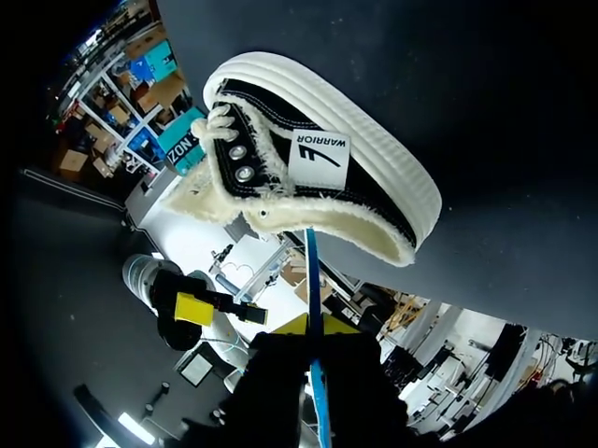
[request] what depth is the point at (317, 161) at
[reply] Its depth is about 11 cm.
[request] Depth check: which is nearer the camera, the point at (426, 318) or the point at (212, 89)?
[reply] Looks like the point at (212, 89).
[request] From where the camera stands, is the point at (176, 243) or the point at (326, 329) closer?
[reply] Pretty sure it's the point at (326, 329).
